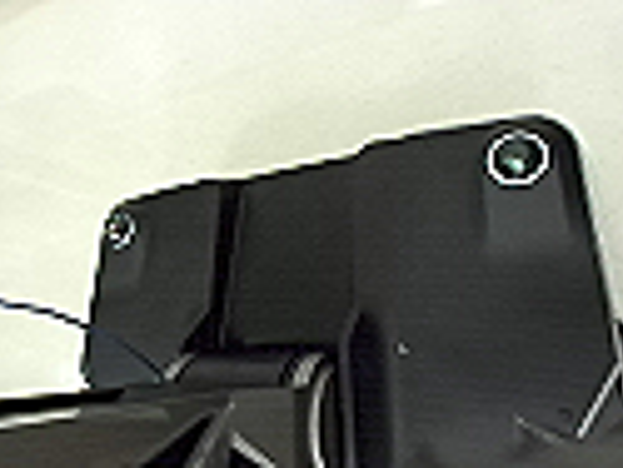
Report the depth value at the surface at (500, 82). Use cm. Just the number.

74.8

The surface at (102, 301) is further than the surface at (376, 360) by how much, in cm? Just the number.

20.8

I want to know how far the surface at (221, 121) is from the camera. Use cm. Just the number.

96.8

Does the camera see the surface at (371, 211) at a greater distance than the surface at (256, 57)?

Nope

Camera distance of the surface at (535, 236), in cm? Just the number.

42.6

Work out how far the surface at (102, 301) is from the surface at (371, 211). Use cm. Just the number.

42.5

